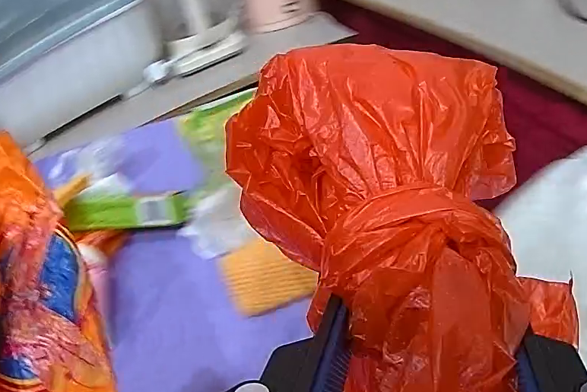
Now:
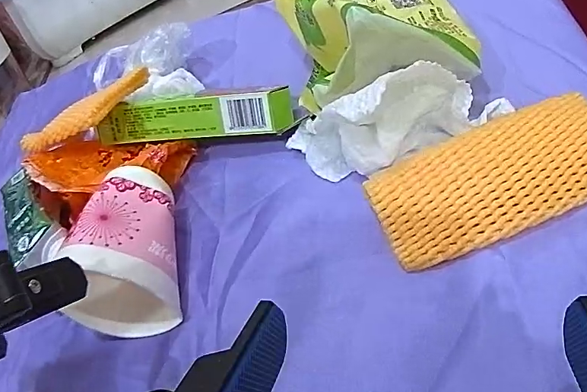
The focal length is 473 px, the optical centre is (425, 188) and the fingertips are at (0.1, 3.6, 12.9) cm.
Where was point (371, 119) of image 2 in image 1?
[228, 214]
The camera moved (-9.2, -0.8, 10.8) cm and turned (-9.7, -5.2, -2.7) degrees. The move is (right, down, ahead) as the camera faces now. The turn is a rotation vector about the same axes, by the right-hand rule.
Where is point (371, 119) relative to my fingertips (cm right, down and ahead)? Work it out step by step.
Match in image 1: (228, 214)
Lens distortion: too large to triangulate
Estimated depth ~ 25.0 cm
Right of the camera = (x - centre x) * depth / focal length = (371 - 425) * 25.0 / 473 = -2.9 cm
Down from the camera = (y - centre y) * depth / focal length = (119 - 188) * 25.0 / 473 = -3.6 cm
From the fingertips = (right, down, depth) - fingertips = (-2.9, -3.6, 25.0) - (0.1, 3.6, 12.9) = (-3.0, -7.2, 12.1) cm
Would the fingertips close on that exact spot? no
